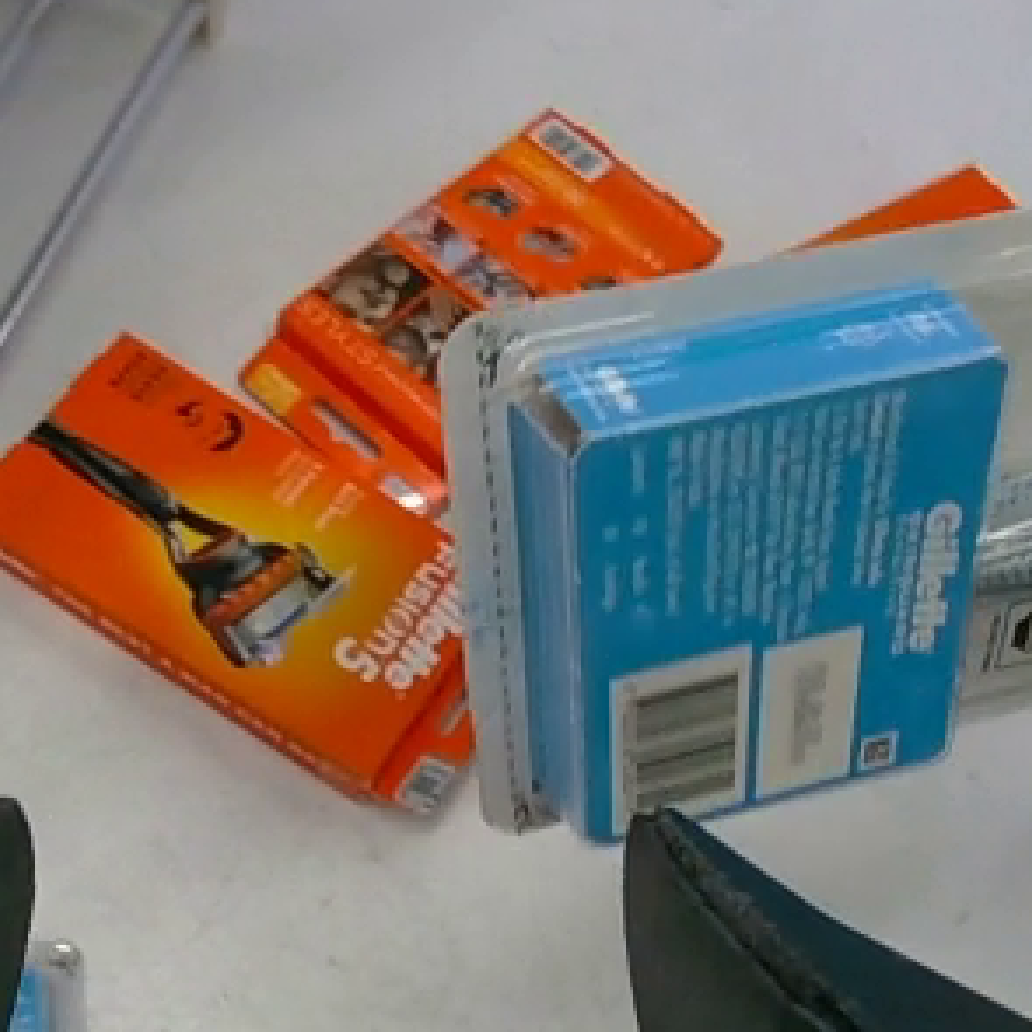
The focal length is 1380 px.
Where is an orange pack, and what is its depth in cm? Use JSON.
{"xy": [264, 575], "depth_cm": 48.7}
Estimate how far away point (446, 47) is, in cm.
64.1
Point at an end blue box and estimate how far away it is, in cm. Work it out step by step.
Location: (746, 495)
Edges: (524, 609), (977, 518)
Span in pixels = sqrt((977 - 524)^2 + (609 - 518)^2) = 462 px
Physical span: about 7.2 cm
Distance = focal length * physical span / span in pixels = 1380 * 7.2 / 462 = 21.5 cm
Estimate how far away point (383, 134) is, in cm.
61.3
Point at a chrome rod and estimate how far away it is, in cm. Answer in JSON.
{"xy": [187, 22], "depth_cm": 60.1}
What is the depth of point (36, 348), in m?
0.540
